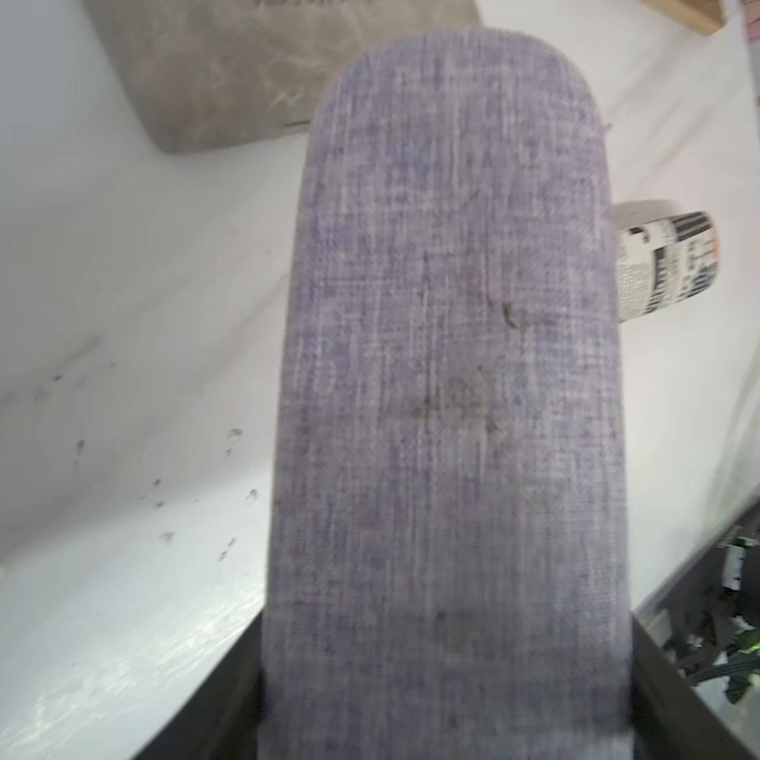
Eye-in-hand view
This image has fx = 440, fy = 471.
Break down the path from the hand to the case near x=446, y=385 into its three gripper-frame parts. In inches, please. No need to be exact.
right 0 inches / up 2 inches / back 0 inches
